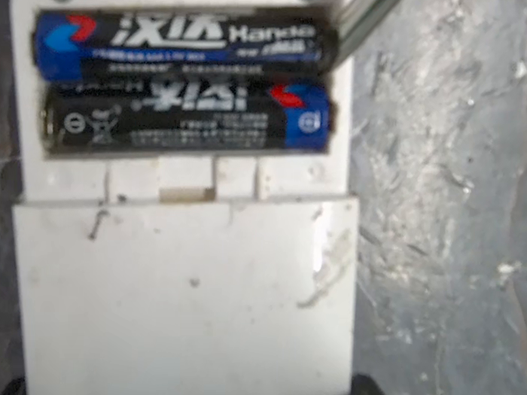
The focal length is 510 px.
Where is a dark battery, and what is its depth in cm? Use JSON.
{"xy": [132, 113], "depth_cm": 7.7}
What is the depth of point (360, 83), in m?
0.09
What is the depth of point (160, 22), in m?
0.08
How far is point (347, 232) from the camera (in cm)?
8.0
